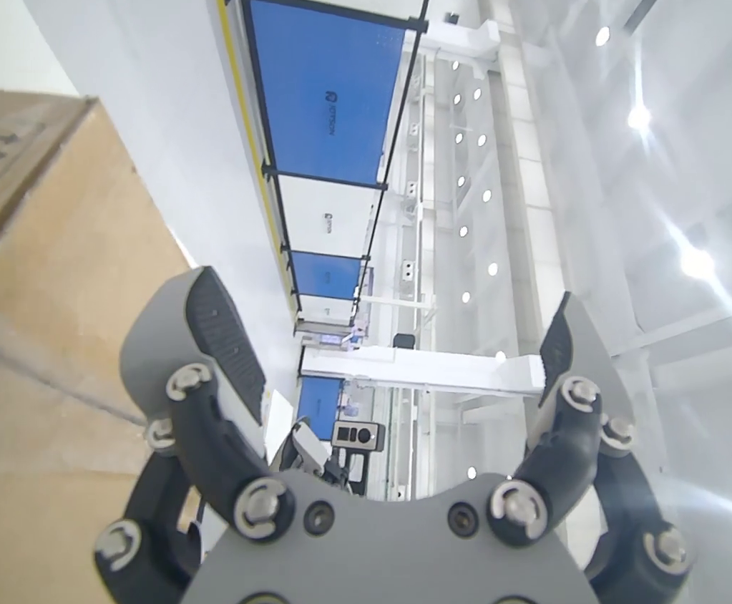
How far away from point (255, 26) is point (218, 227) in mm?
1255

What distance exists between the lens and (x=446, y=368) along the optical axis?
6.256 metres

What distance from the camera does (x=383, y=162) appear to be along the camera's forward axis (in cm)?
283.8

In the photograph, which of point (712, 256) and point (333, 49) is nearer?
point (333, 49)

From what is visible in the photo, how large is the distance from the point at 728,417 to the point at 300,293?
5.570m

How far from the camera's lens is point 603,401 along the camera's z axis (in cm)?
8.2

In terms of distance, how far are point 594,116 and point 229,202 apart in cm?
556.4

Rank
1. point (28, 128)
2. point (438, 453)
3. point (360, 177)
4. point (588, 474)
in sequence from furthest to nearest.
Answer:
1. point (438, 453)
2. point (360, 177)
3. point (28, 128)
4. point (588, 474)

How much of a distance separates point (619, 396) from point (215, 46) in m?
2.421

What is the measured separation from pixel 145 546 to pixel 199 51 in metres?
2.238

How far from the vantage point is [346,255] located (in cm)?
422.3

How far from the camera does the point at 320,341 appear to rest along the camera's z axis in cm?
670.9

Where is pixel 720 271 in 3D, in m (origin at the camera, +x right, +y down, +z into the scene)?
(4.016, -0.321, 3.392)

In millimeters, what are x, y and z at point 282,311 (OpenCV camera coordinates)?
(-1158, 130, 4932)

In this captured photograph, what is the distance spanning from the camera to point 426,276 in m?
7.206

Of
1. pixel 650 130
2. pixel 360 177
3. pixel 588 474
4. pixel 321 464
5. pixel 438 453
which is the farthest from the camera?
pixel 438 453

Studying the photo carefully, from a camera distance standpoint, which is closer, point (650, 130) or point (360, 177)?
point (360, 177)

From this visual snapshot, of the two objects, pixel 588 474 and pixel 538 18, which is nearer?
pixel 588 474

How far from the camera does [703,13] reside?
3.098m

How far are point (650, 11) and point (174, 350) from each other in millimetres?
6587

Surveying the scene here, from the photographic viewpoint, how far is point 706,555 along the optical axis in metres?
3.465

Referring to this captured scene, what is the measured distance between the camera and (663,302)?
158.90 inches

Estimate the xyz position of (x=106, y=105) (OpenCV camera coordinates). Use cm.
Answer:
(-92.2, -69.1, 117.5)
